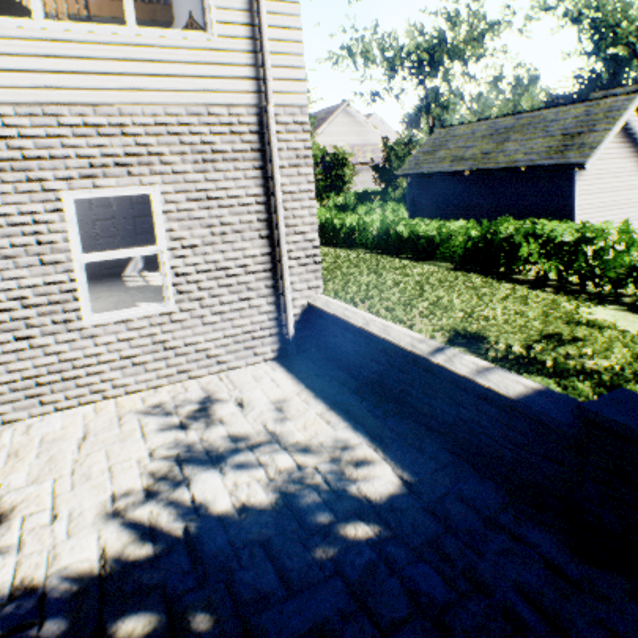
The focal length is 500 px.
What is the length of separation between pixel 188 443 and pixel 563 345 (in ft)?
19.3

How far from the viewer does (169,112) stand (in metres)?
6.11

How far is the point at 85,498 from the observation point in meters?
4.62

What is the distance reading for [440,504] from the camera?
3.98 m

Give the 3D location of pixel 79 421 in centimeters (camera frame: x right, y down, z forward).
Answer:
(-267, 111, 612)

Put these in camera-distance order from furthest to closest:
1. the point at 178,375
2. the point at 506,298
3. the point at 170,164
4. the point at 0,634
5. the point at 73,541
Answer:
1. the point at 506,298
2. the point at 178,375
3. the point at 170,164
4. the point at 73,541
5. the point at 0,634

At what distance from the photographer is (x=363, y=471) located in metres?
4.52

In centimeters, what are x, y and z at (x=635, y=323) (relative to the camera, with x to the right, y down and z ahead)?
(643, 9, 978)

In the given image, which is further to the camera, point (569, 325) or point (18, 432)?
point (569, 325)

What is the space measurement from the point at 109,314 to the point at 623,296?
1174 centimetres

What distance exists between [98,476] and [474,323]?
659 centimetres

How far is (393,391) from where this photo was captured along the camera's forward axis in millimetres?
5608

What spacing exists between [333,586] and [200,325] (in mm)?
4191

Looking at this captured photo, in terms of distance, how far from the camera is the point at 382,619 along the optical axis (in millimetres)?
3092

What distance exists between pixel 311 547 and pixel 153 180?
15.0 feet

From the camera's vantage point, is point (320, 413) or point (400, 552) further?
point (320, 413)

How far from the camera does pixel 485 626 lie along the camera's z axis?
2955 millimetres

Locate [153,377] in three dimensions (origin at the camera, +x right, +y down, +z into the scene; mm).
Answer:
(-2087, 705, 6787)

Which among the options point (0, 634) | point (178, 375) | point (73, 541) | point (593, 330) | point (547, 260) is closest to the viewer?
point (0, 634)

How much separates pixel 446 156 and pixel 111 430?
2071 cm

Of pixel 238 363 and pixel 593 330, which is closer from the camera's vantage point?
pixel 238 363

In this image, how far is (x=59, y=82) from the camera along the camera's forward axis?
18.4ft

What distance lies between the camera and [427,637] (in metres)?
2.95
